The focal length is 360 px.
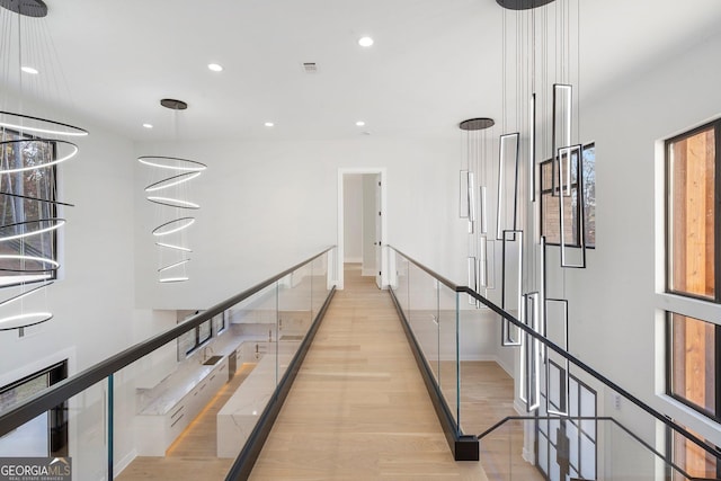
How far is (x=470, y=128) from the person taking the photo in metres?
6.85

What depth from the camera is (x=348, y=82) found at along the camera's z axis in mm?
4797

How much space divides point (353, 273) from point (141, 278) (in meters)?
5.35

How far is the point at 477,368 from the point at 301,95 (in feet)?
23.7

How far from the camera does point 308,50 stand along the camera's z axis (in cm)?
394

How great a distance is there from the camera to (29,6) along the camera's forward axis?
10.1 feet

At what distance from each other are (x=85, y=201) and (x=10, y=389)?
3.15 m

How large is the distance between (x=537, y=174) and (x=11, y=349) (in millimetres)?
9249

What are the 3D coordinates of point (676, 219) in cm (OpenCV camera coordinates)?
(372, -25, 430)

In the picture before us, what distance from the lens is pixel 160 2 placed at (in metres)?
3.12

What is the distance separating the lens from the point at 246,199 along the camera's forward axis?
315 inches

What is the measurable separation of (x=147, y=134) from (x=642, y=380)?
30.3 feet

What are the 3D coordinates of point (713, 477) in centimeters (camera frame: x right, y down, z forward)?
(377, 253, 389)

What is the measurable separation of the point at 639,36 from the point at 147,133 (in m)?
7.96

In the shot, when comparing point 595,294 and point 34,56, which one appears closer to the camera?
point 34,56

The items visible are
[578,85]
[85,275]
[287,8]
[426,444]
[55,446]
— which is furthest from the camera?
[85,275]

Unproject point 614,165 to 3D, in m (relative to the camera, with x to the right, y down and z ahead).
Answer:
(3.59, -1.07, 5.16)

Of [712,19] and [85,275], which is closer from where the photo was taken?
[712,19]

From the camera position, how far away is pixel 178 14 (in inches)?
129

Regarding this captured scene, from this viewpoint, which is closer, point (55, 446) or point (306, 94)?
point (55, 446)

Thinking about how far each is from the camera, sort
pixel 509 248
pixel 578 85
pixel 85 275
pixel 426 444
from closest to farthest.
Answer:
pixel 426 444 → pixel 578 85 → pixel 85 275 → pixel 509 248

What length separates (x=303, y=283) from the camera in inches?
177

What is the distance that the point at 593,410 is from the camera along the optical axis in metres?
5.79
